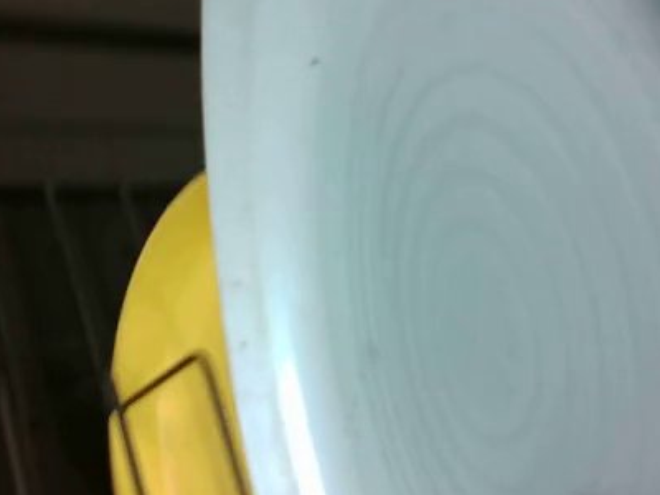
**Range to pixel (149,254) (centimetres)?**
Pixel (149,254) sits 31.1 cm from the camera.

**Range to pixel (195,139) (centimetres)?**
Pixel (195,139) sits 43.8 cm from the camera.

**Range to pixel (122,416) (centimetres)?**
Pixel (122,416) sits 30.9 cm from the camera.

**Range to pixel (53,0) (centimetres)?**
Pixel (53,0) sits 43.7 cm from the camera.

